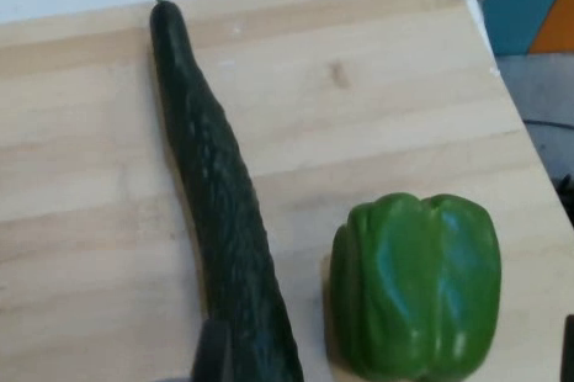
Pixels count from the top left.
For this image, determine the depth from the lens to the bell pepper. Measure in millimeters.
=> 322
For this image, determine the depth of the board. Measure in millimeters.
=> 396
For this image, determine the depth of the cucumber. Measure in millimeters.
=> 364
